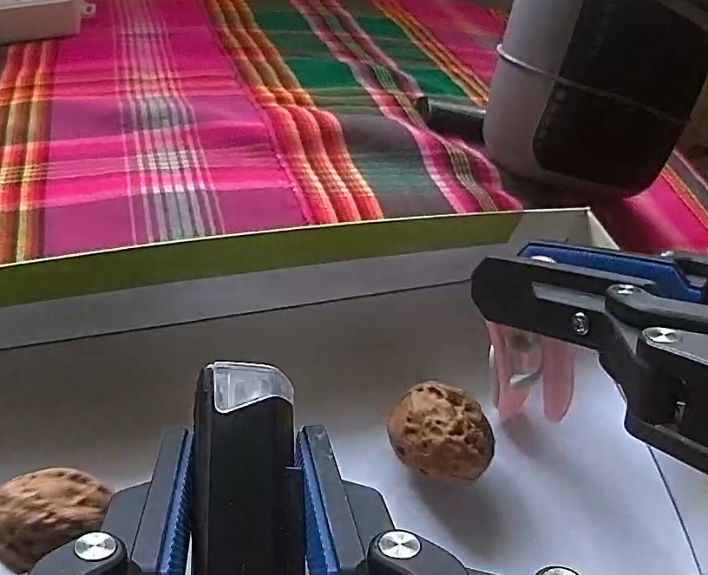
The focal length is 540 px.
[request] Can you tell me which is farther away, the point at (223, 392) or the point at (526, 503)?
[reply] The point at (526, 503).
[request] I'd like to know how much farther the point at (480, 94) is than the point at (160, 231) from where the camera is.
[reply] About 15 centimetres.
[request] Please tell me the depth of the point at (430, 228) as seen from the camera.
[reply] About 17 centimetres.
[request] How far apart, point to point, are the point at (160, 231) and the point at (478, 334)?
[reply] About 12 centimetres.
